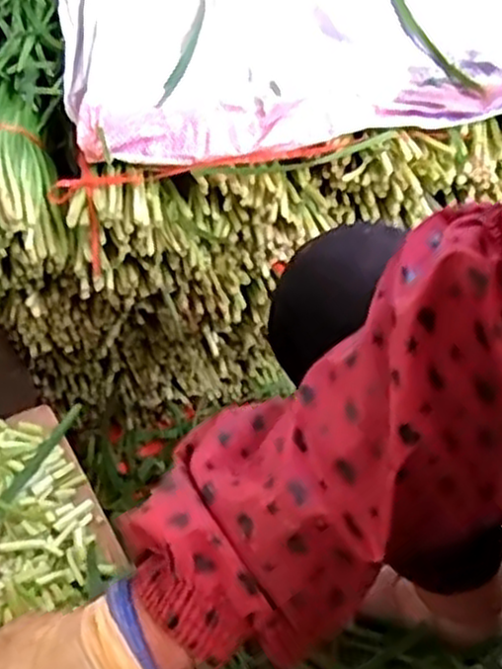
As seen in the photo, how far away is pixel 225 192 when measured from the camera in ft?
1.97

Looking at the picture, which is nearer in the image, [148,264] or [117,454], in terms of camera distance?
[148,264]

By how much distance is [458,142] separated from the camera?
0.66 meters

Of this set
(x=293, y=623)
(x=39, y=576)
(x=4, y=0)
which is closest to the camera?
(x=293, y=623)

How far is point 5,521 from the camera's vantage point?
1.647ft

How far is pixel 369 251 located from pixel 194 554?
225 mm

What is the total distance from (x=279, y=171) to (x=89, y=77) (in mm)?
173

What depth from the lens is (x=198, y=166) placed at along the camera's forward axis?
601 millimetres

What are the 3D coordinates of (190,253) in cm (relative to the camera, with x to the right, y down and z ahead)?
(-4.9, -6.4, 61.4)

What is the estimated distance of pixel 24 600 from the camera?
46.0 cm

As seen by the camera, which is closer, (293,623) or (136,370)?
(293,623)

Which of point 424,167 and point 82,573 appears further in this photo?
point 424,167

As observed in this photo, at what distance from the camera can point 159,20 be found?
66.6 cm

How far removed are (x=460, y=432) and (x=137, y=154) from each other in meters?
0.37

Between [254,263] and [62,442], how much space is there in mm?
227

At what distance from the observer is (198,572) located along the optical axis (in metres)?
0.32

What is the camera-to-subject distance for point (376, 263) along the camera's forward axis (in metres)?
0.46

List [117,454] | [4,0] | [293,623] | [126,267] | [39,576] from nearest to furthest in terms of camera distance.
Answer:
[293,623]
[39,576]
[126,267]
[4,0]
[117,454]

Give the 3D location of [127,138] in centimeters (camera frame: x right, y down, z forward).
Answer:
(-9.6, -15.2, 59.5)

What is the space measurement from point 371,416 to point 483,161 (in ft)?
1.37

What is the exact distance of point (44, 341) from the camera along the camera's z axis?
0.68 metres

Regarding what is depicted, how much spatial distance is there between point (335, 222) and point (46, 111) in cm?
26.9

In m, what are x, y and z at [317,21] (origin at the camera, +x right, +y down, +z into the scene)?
(0.058, -0.276, 0.689)
